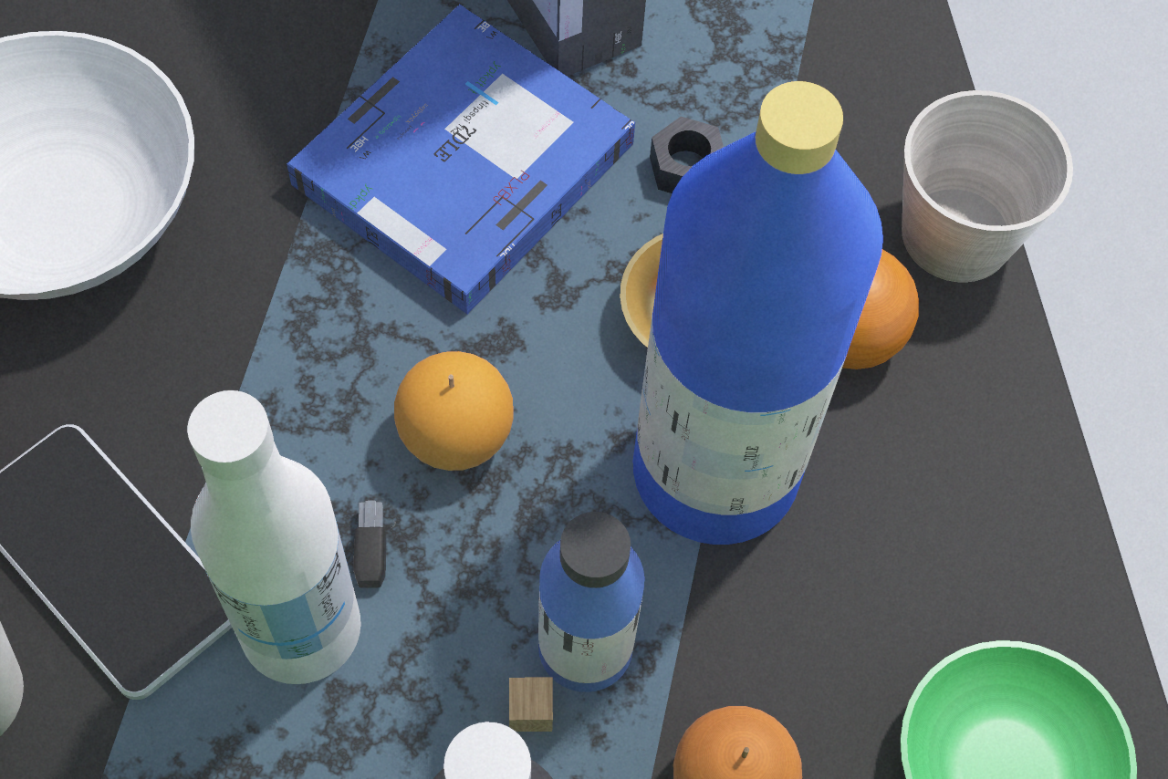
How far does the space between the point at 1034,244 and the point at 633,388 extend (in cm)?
129.0

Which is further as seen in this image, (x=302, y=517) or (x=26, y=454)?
(x=26, y=454)

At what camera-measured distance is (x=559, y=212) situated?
956 millimetres

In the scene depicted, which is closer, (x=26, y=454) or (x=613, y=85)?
(x=26, y=454)

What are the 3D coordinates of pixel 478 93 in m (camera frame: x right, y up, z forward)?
(-0.060, 0.168, 0.973)

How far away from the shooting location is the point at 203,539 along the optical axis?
2.330 ft

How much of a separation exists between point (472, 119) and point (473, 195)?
51mm

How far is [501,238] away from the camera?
930 millimetres

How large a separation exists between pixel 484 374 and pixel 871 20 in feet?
1.17

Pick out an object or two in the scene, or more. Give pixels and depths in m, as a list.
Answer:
- box (462, 157): 0.953 m
- phone (106, 562): 0.855 m

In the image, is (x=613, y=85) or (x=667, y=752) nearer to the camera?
(x=667, y=752)

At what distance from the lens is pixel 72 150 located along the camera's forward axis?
97.0 centimetres

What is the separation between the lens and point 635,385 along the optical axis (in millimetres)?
918

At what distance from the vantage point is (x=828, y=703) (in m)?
0.84

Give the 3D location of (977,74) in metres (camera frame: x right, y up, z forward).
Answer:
(0.505, 0.404, 2.197)

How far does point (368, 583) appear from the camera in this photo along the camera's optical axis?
854 mm

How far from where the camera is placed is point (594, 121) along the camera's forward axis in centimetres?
96.6

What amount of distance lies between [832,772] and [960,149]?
0.35m
